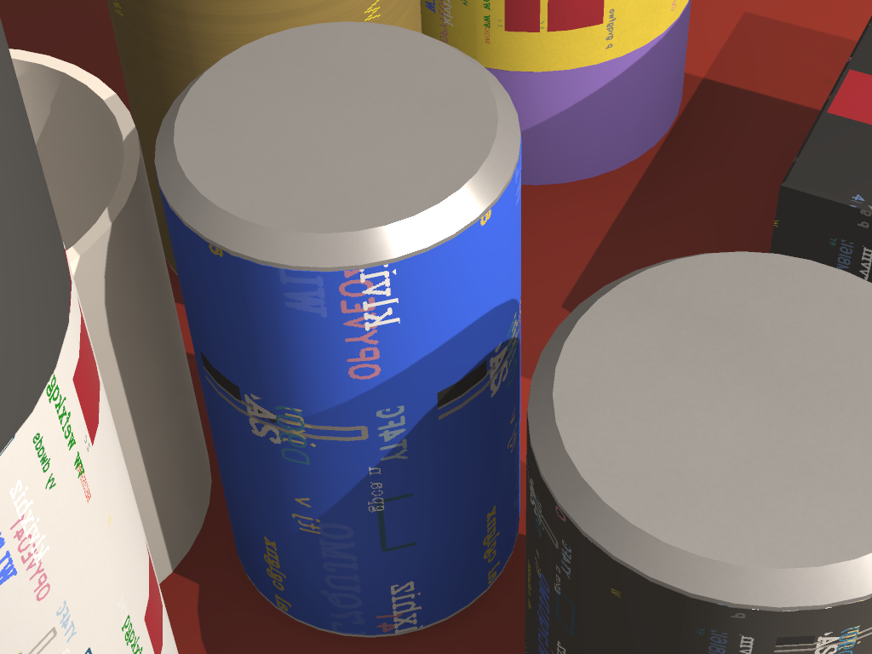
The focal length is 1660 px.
please estimate depth for the can at (355, 316)
No need to be exact.
Maybe 0.29 meters.
Looking at this photo, what's the depth of point (138, 612)? No need to be exact.
0.26 meters.
Can you tell if point (829, 582) is closer to the camera than point (165, 245)? (Y/N)
Y
In terms of distance to the camera, which is greater: point (329, 579) or point (277, 299)?
Point (329, 579) is the more distant one.
Looking at this photo, is point (609, 501) or point (500, 379) farther from where the picture was taken?
Looks like point (500, 379).
Estimate the real-world distance between point (165, 245) and the can at (355, 316). No need to be exact.
That's roughly 0.16 meters.
